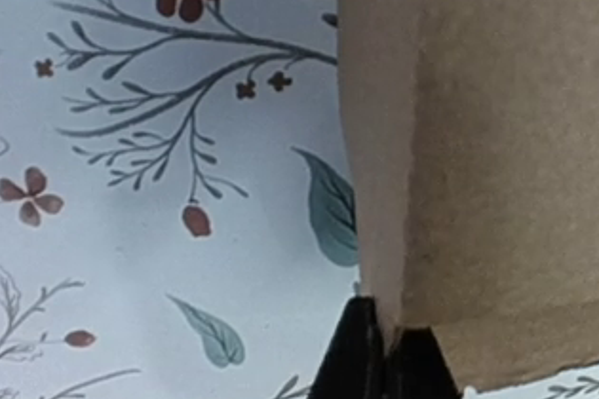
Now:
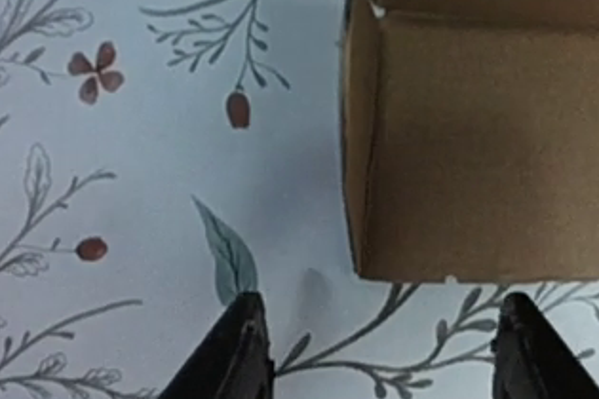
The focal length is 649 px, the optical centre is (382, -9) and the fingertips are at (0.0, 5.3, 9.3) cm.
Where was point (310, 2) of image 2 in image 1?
[259, 109]
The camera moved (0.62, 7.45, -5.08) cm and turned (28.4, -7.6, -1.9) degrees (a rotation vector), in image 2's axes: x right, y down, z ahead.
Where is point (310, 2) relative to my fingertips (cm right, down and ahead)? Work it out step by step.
Match in image 1: (259, 109)
Lens distortion: small
With the camera's turn undone = (259, 109) rotated by (-28.4, 7.6, 1.9) degrees = (318, 500)
Disparity in y = 500 − 2 = 498 px
Pixels from centre = 500 − (-9) = 509 px
Depth = (focal length × move down − pixels from centre × move ahead) ÷ disparity = (649 × 7.45 − 509 × (-5.08)) ÷ 498 = (4835.05 − (-2585.72)) ÷ 498 = 7420.77 ÷ 498 = 14.9 cm
Right of the camera = (x − centre x) × depth ÷ focal length = (310 − 382) × 14.9 ÷ 649 = -1.7 cm
Down from the camera = (y − centre y) × depth ÷ focal length = (2 − (-9)) × 14.9 ÷ 649 = 0.3 cm
Offset = (right, down, depth) − fingertips = (-1.7, 0.3, 14.9) − (0.0, 5.3, 9.3) = (-1.7, -5.0, 5.6) cm
Between the fingers? no
